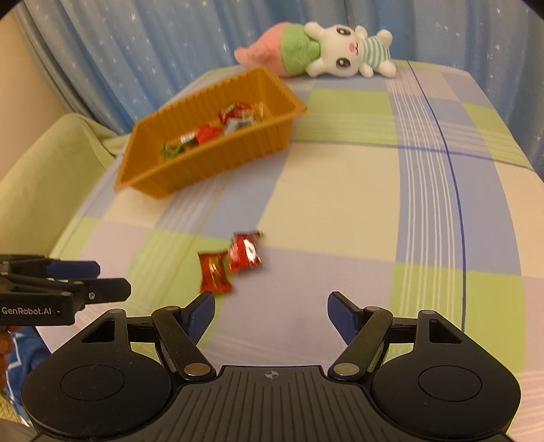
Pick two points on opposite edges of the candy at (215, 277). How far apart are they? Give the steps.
Physical span ≈ 3.9 cm
Edges: (214, 253), (216, 292)
Span in pixels = √((216 - 214)² + (292 - 253)²) = 39 px
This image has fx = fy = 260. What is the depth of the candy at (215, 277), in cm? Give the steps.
Distance = focal length × physical span / span in pixels = 260 × 3.9 / 39 = 26.0 cm
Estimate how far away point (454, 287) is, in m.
0.184
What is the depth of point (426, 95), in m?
0.356
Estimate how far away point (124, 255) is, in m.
0.309
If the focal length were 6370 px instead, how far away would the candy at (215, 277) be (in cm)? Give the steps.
Distance = focal length × physical span / span in pixels = 6370 × 3.9 / 39 = 637.0 cm
